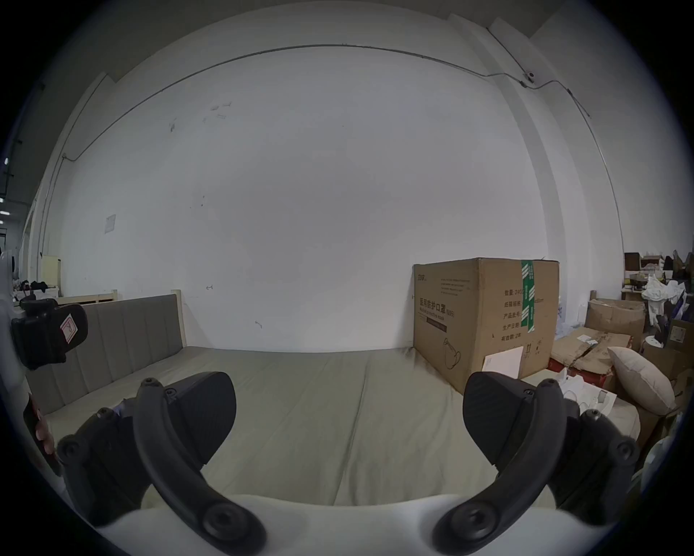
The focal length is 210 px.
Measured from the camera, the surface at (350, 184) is 115cm away.
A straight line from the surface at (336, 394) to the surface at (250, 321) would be 72cm long.
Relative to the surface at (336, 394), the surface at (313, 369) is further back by 22cm.
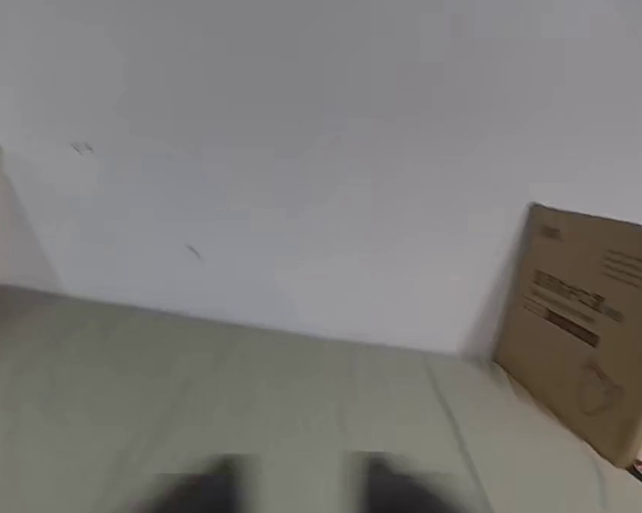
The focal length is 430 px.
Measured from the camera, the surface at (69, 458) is 45cm away.
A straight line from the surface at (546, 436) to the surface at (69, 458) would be 89cm long.
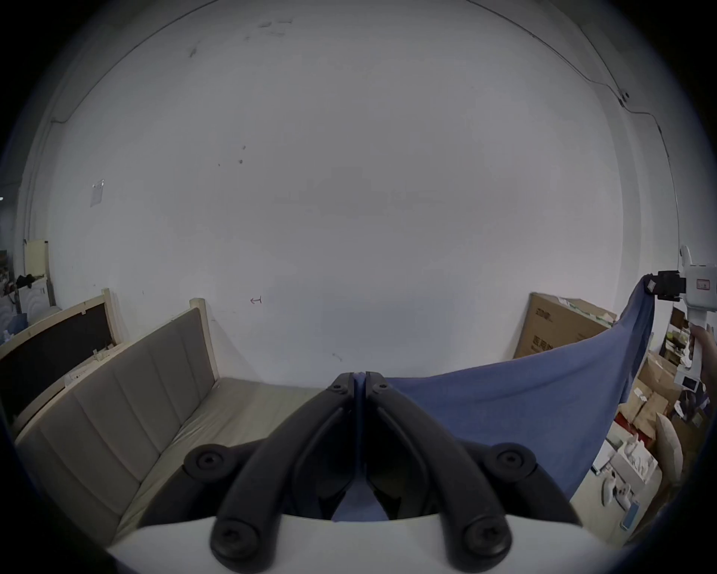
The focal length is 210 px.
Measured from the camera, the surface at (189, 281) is 74cm away.
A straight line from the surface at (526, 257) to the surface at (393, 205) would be 68cm long.
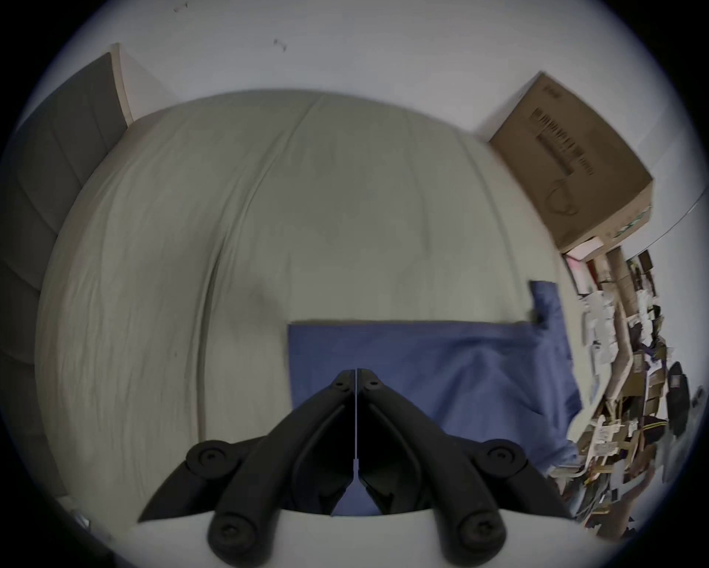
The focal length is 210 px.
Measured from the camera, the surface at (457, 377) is 23cm away.
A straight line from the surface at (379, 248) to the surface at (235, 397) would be 25cm long.
